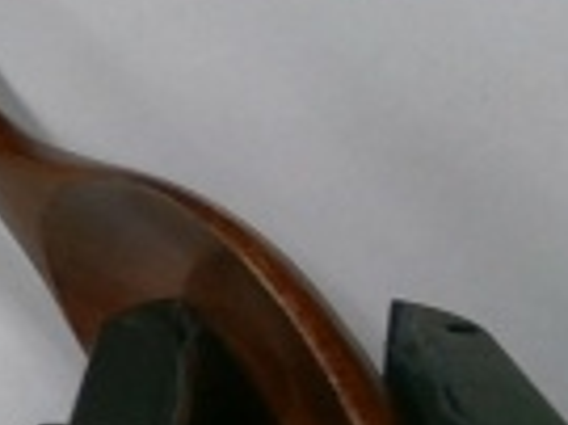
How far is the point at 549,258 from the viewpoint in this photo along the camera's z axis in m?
0.122

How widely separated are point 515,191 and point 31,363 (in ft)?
0.224

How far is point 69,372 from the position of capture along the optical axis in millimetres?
109

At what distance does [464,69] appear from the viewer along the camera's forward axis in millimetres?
137

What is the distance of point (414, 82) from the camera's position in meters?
0.136

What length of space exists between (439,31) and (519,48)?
0.012m

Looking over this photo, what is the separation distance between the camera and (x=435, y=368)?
80mm

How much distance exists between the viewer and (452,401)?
7.5cm

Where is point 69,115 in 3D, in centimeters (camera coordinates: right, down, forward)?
(-3.2, -1.4, 13.4)

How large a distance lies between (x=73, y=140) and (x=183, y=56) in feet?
0.069

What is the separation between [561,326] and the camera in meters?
0.118

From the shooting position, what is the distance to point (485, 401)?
0.075 m

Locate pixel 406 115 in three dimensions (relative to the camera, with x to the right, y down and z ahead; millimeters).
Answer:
(17, -13, 133)

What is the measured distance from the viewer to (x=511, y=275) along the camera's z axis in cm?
12.1

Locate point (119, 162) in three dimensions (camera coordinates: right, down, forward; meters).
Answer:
(-0.024, -0.007, 0.130)

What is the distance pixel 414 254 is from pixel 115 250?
0.045 metres
